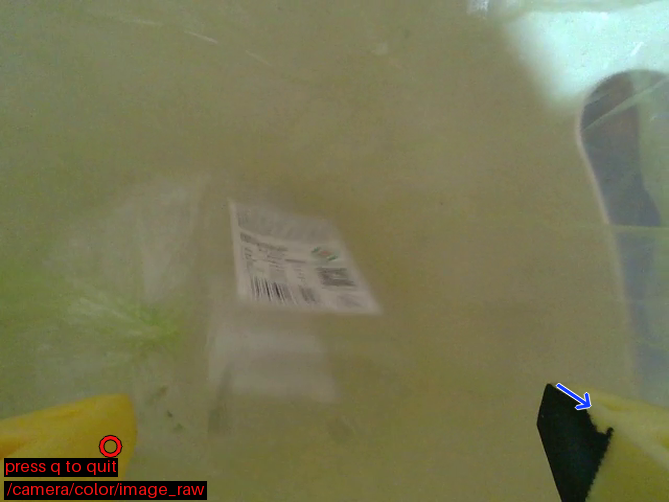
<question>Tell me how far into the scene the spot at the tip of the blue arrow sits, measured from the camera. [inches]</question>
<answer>3 inches</answer>
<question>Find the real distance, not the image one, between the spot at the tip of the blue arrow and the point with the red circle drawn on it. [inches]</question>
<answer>4 inches</answer>
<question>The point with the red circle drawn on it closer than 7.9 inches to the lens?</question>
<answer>Yes</answer>
